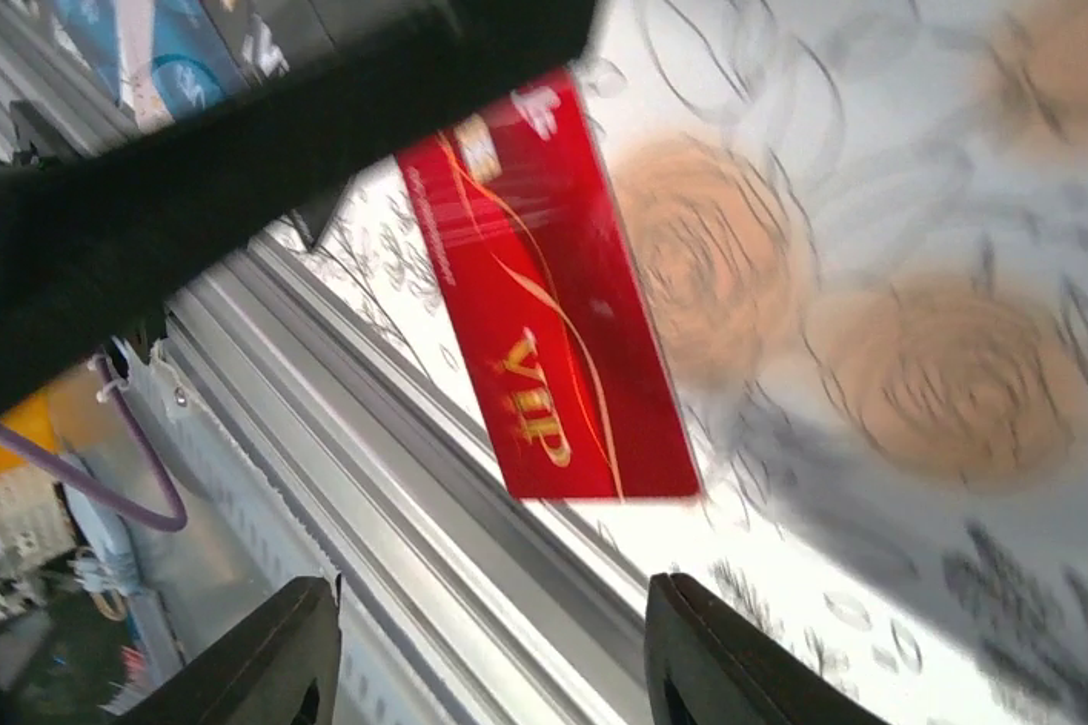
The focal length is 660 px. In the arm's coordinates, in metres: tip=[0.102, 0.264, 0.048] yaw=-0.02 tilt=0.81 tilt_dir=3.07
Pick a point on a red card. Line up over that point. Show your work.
Red card: pixel (504, 177)
Spot straight below the gripper: (669, 493)
Gap right in the image ≈ -0.042 m
Gap up in the image ≈ 0.053 m
Image right, in the arm's axes = (cos(yaw), sin(yaw)) = (cos(-0.02), sin(-0.02)) = (1.000, -0.020)
Image up, in the arm's axes = (-sin(yaw), cos(yaw)) = (0.020, 1.000)
Move = gap right · image right + gap up · image up = -0.042 · (1.000, -0.020) + 0.053 · (0.020, 1.000) = (-0.041, 0.054) m
Target = tip + move = (0.102, 0.264) + (-0.041, 0.054) = (0.061, 0.318) m
Length of the move = √((-0.041)² + 0.054²) = 0.068 m
Lined up to begin with (within 0.02 m)? 0.068 ≥ 0.02, so no
